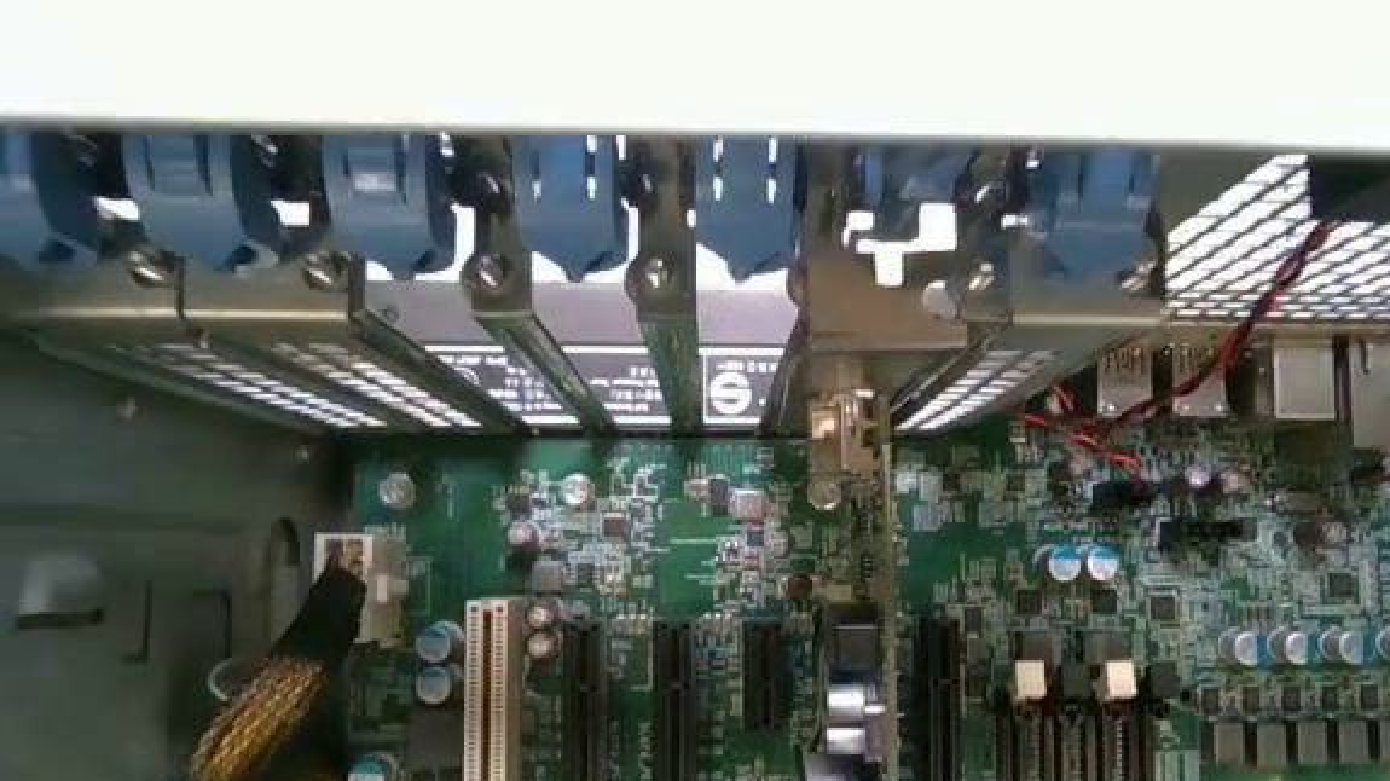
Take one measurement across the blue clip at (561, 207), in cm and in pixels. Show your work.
Actual size: about 1.1 cm
Opposite edges: (519, 211), (622, 202)
Size in the image = sqrt((622 - 519)^2 + (211 - 202)^2) = 103 px
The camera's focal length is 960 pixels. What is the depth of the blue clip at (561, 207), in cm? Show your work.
Distance from the camera = focal length * actual size / size in the image = 960 * 1.1 / 103 = 10.3 cm
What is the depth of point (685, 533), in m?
0.227
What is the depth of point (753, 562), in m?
0.226
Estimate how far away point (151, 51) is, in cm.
7.3
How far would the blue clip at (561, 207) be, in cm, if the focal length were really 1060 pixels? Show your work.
Distance from the camera = focal length * actual size / size in the image = 1060 * 1.1 / 103 = 11.3 cm
